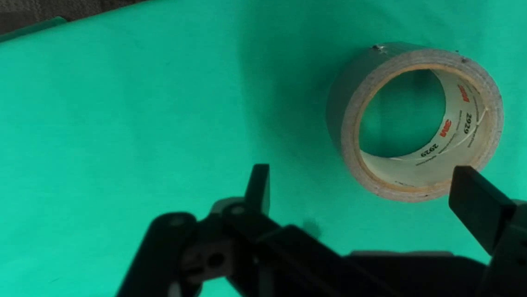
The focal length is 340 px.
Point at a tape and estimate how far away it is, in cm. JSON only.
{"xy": [408, 177], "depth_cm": 22.9}
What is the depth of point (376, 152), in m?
0.26
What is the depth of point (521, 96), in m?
0.26
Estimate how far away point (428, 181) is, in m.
0.22
